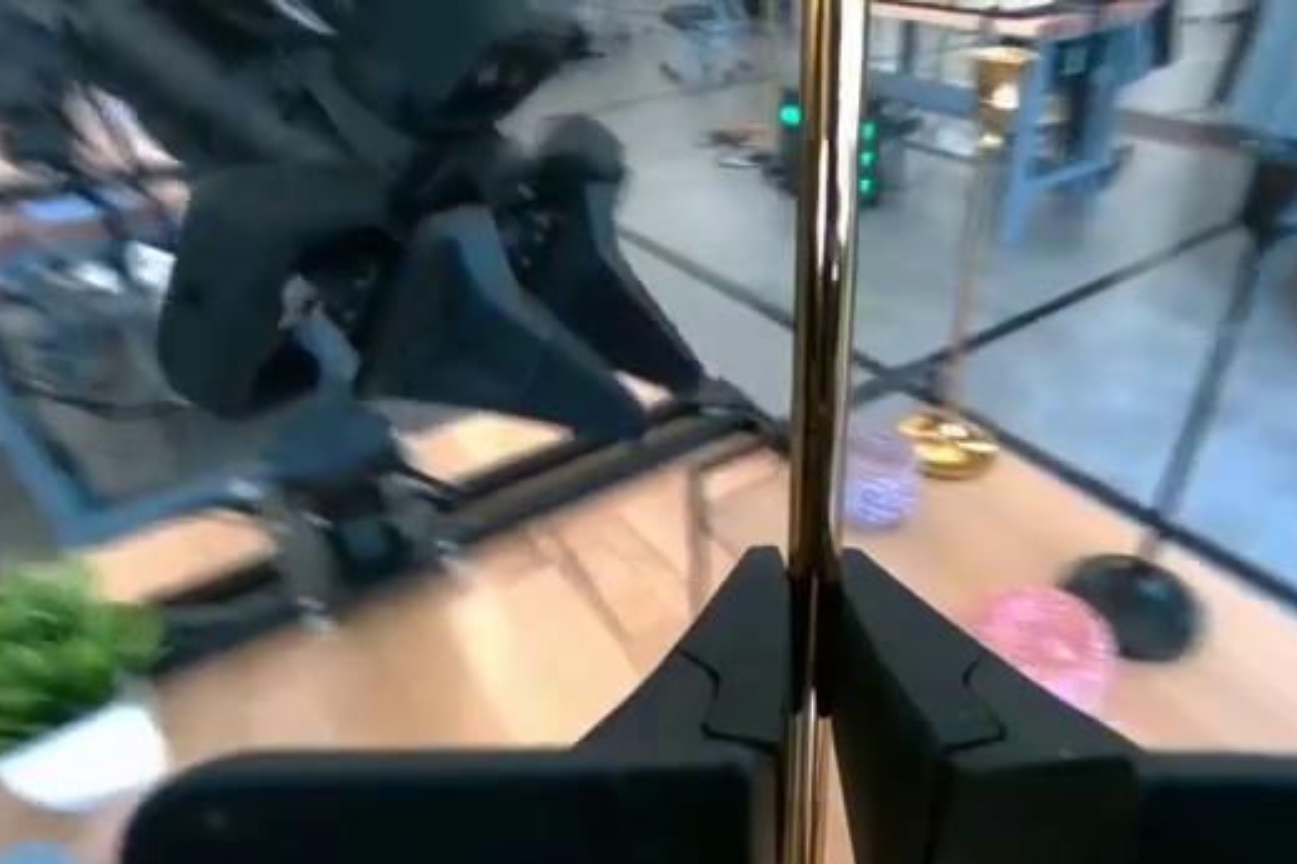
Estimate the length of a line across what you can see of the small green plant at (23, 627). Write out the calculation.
Physical size ≈ 9.2 cm
Opposite edges: (2, 572), (63, 726)
Size in pixels = √((63 - 2)² + (726 - 572)²) = 166 px
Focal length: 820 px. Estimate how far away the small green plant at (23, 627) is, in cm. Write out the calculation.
Distance from the camera = focal length · physical size / size in pixels = 820 · 9.2 / 166 = 45.4 cm
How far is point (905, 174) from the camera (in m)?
3.882
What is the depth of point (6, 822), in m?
0.494
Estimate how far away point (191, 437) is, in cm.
207.1
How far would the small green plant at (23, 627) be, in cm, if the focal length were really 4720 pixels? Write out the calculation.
Distance from the camera = focal length · physical size / size in pixels = 4720 · 9.2 / 166 = 261.6 cm
